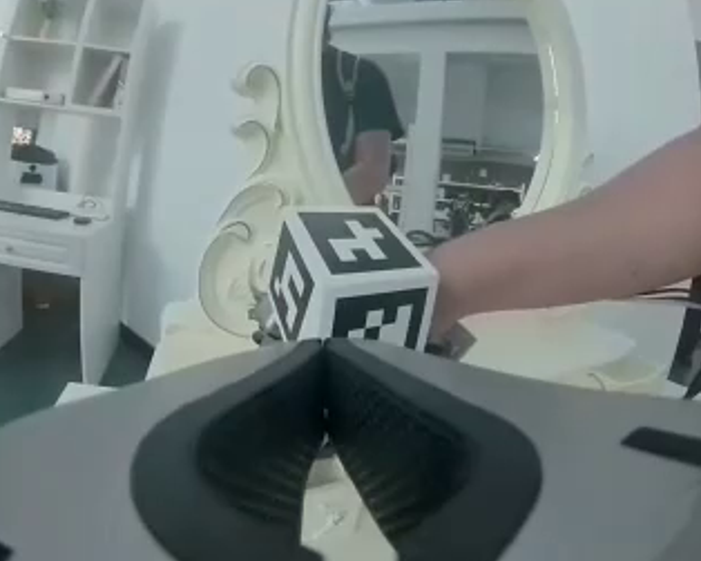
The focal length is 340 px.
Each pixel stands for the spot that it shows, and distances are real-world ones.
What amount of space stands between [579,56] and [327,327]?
2.001ft

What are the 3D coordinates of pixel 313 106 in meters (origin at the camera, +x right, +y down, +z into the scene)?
(-0.038, -0.185, 0.325)

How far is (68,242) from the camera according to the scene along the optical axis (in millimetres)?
991

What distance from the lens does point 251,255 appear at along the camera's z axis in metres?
0.354

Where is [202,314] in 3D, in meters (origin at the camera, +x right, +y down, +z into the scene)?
(-0.161, 0.042, 0.357)

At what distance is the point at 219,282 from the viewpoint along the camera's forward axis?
13.78 inches

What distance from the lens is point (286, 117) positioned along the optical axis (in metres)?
0.321

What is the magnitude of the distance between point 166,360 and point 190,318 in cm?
5.4

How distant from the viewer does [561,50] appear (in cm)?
42.4

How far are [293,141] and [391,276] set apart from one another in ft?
0.783

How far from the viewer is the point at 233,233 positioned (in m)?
0.343

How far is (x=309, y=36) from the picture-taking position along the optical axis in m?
0.296

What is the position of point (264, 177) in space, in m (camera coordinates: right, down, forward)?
(-0.092, -0.107, 0.338)

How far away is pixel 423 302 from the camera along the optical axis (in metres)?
0.175

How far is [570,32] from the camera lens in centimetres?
41.3

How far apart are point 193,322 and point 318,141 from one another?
24.2 centimetres
